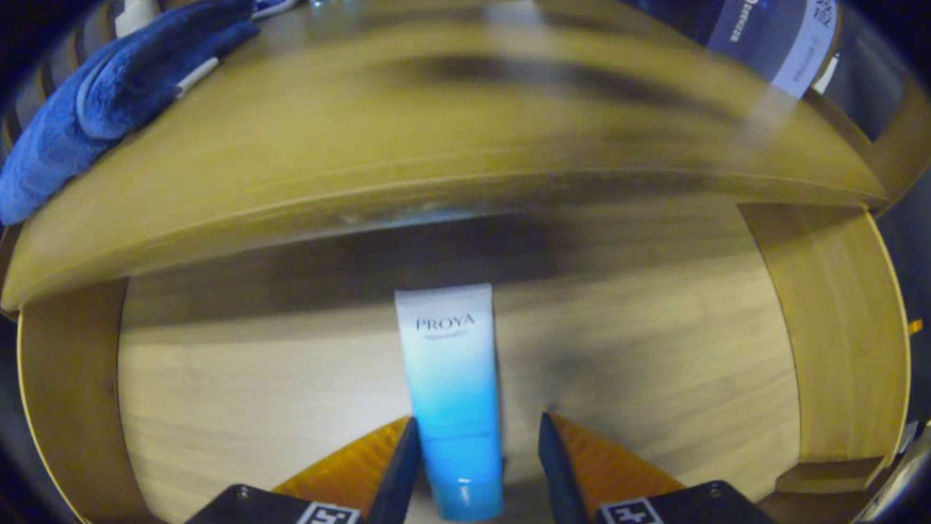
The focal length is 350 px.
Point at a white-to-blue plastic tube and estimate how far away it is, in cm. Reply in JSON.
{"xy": [452, 396], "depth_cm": 14.7}
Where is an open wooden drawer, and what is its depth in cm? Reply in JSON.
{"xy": [218, 396], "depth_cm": 15.4}
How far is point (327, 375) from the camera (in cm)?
16.4
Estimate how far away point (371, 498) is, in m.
0.080
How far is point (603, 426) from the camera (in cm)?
15.9
